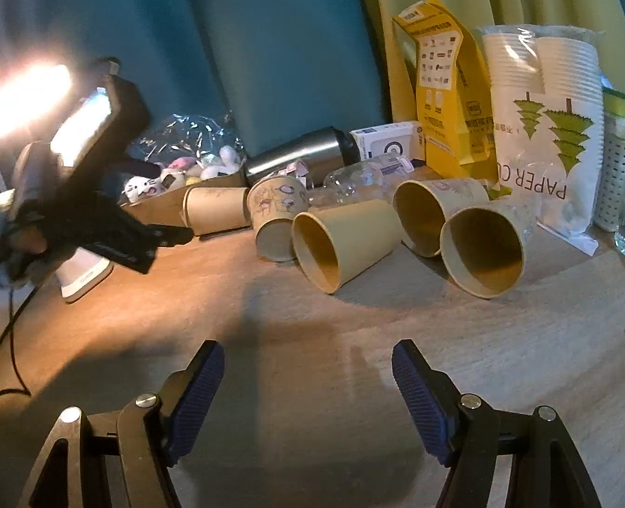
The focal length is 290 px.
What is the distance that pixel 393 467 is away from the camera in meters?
0.119

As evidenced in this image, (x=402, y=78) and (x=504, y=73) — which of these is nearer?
(x=504, y=73)

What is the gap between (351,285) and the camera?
25.1 cm

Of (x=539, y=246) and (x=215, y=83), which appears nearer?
(x=539, y=246)

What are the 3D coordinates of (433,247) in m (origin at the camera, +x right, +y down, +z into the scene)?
(0.117, -0.007, 0.261)

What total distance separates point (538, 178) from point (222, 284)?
1.197ft

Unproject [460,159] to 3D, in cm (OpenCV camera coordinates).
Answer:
(19.6, -12.7, 33.0)

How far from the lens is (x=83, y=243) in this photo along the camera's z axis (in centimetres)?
16.5

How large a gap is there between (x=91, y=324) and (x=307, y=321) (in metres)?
0.280

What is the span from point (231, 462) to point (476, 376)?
0.164 m

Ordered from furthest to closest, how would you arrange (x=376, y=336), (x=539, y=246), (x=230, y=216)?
(x=230, y=216), (x=539, y=246), (x=376, y=336)

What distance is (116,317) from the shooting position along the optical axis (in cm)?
27.8

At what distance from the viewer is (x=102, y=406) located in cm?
17.4

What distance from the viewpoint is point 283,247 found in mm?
297

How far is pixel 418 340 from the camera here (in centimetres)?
18.7

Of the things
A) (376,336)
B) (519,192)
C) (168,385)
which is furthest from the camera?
(519,192)

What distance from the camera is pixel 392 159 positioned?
337mm

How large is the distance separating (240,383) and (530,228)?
249 mm

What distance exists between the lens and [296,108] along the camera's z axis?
428 mm

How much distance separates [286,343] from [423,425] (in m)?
0.147

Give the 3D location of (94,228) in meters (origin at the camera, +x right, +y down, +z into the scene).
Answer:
(-0.160, -0.021, 0.165)

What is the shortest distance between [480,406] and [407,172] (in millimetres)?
312

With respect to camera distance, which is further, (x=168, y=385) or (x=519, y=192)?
(x=519, y=192)
